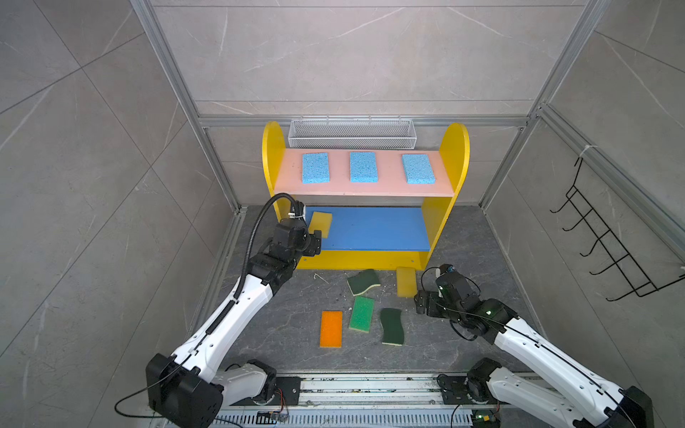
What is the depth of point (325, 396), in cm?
74.8
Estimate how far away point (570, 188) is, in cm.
79.1
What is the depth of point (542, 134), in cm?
93.4
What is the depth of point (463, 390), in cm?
74.9
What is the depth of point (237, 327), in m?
0.46
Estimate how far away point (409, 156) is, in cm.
78.2
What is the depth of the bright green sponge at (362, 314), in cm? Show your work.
Real size ≈ 11.2 cm
Opposite edges: (358, 331), (365, 298)
Apparent size = √((365 − 358)² + (331 − 298)²) = 34 px
Focal length ≈ 260 px
Distance from the camera = focal length × real size / apparent size = 260 × 11.2 / 34 = 85.6 cm
